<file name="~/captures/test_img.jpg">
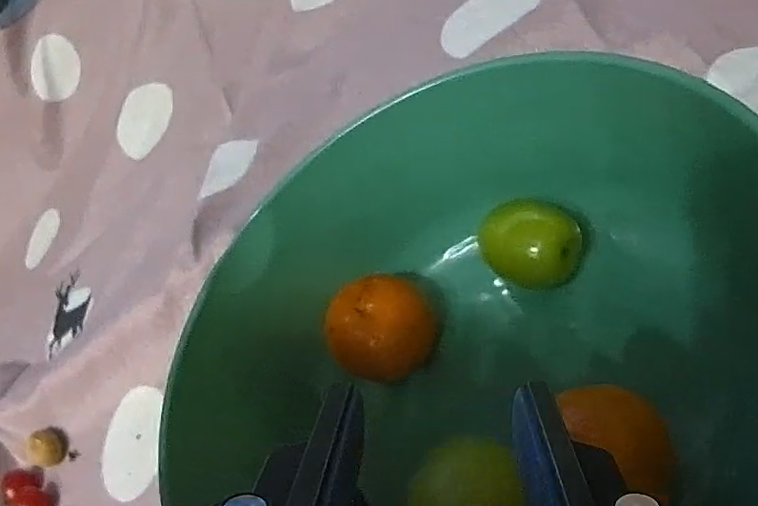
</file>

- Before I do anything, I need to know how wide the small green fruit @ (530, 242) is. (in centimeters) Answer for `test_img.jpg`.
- 4cm or so.
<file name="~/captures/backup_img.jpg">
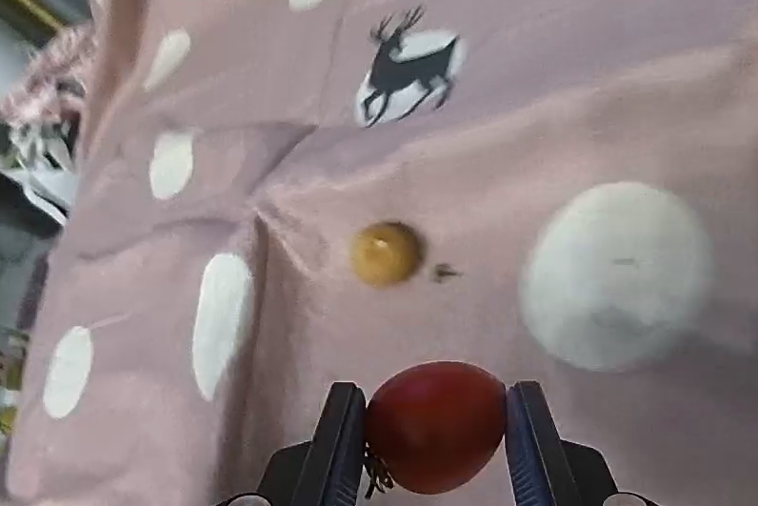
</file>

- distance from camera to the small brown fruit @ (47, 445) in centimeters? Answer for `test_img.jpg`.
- Roughly 31cm from the viewpoint.
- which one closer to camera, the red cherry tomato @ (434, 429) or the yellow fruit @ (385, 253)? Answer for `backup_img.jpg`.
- The red cherry tomato.
